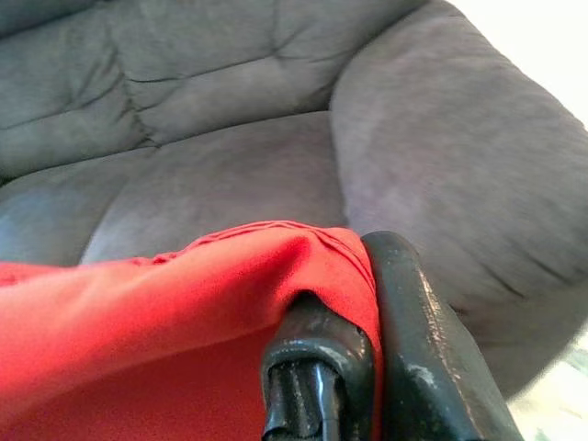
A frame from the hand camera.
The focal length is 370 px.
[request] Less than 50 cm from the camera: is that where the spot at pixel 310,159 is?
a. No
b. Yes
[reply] a
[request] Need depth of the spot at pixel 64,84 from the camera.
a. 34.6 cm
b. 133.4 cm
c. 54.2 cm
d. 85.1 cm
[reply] d
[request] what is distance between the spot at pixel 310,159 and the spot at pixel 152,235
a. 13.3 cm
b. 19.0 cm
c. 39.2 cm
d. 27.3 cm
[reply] d
